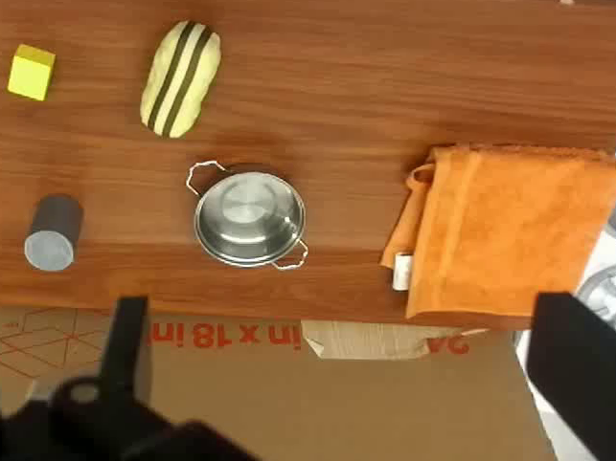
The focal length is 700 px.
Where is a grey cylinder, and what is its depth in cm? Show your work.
Location: (55, 232)
Opposite edges: (46, 271), (59, 195)
Size in pixels = √((59 − 46)² + (271 − 195)²) = 77 px
Real size ≈ 7.0 cm
Depth = focal length × real size / size in pixels = 700 × 7.0 / 77 = 63.6 cm
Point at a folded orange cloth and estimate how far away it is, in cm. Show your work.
Location: (513, 229)
Opposite edges: (392, 231), (596, 242)
Size in pixels = √((596 − 392)² + (242 − 231)²) = 204 px
Real size ≈ 17.5 cm
Depth = focal length × real size / size in pixels = 700 × 17.5 / 204 = 60.0 cm
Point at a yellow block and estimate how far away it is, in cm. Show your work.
Location: (31, 73)
Opposite edges: (24, 98), (36, 47)
Size in pixels = √((36 − 24)² + (98 − 47)²) = 52 px
Real size ≈ 4.1 cm
Depth = focal length × real size / size in pixels = 700 × 4.1 / 52 = 55.2 cm
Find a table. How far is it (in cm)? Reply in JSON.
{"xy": [351, 75], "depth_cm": 58.3}
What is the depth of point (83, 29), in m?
0.562
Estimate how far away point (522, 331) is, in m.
0.732
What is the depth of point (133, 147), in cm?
62.1
